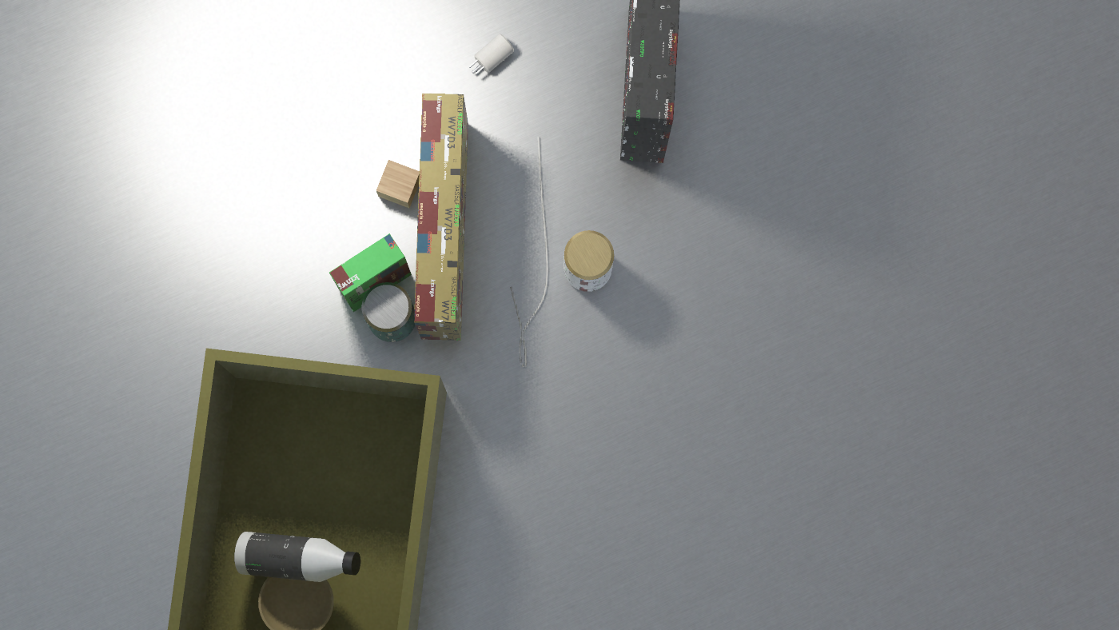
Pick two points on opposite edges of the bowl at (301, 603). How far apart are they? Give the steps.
Real span ≈ 9.9 cm
Edge pixels: (258, 603), (333, 603)
Apparent span = 333 - 258 = 75 px
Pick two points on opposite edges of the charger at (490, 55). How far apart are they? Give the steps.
Real span ≈ 6.5 cm
Edge pixels: (472, 71), (507, 41)
Apparent span = sqrt((507 - 472)^2 + (71 - 41)^2) = 46 px
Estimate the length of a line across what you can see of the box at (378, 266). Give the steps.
Real span ≈ 9.5 cm
Edge pixels: (340, 292), (402, 252)
Apparent span = sqrt((402 - 340)^2 + (292 - 252)^2) = 74 px
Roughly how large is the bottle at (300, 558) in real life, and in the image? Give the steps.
Real span ≈ 16.9 cm
Edge pixels: (235, 552), (359, 564)
Apparent span = sqrt((359 - 235)^2 + (564 - 552)^2) = 125 px
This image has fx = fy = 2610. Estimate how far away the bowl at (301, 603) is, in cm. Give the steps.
Depth = focal length * real span / apparent span = 2610 * 9.9 / 75 = 344.5 cm
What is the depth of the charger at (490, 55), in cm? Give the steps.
Depth = focal length * real span / apparent span = 2610 * 6.5 / 46 = 368.8 cm
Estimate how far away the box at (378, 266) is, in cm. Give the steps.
Depth = focal length * real span / apparent span = 2610 * 9.5 / 74 = 335.1 cm
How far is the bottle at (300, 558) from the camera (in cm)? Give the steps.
Depth = focal length * real span / apparent span = 2610 * 16.9 / 125 = 352.9 cm
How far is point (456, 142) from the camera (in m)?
3.386
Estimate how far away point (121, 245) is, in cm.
356.2
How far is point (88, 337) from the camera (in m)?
3.546
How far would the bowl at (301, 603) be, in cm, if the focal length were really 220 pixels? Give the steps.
Depth = focal length * real span / apparent span = 220 * 9.9 / 75 = 29.0 cm
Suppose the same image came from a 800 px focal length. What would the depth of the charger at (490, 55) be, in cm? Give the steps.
Depth = focal length * real span / apparent span = 800 * 6.5 / 46 = 113.0 cm
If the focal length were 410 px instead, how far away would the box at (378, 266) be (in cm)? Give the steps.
Depth = focal length * real span / apparent span = 410 * 9.5 / 74 = 52.6 cm
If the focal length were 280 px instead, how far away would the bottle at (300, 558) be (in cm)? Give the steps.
Depth = focal length * real span / apparent span = 280 * 16.9 / 125 = 37.9 cm
